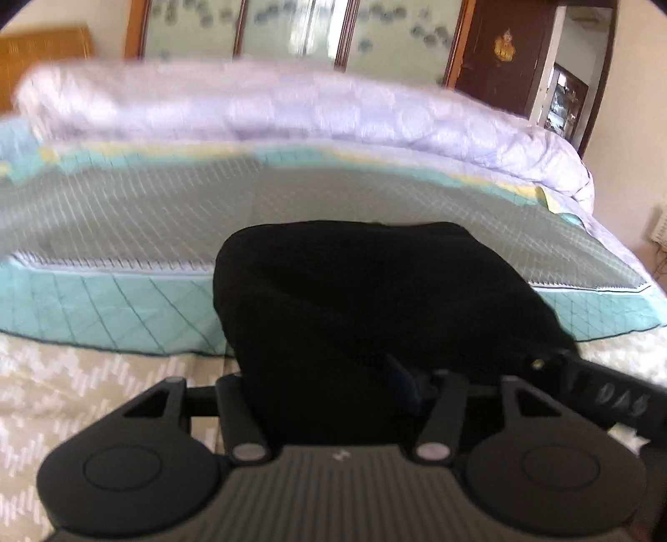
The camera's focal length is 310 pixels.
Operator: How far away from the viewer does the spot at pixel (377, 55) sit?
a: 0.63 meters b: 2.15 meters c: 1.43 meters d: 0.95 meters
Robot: c: 1.43 meters
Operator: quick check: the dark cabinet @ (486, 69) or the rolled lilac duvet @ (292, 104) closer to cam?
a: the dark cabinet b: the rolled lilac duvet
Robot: b: the rolled lilac duvet
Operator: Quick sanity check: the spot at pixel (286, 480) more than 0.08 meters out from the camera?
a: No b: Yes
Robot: a: No
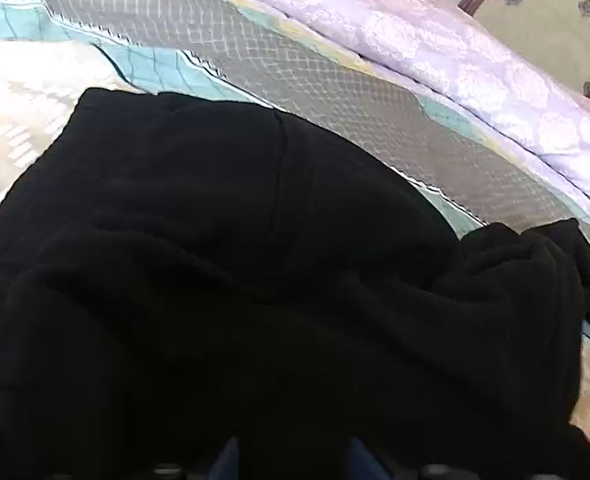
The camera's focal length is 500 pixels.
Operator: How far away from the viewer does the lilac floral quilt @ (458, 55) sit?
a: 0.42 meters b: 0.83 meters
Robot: b: 0.83 meters
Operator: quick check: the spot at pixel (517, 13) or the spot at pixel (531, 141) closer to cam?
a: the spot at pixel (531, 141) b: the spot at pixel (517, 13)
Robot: a: the spot at pixel (531, 141)
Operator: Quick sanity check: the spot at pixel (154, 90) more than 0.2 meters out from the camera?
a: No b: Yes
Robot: b: Yes
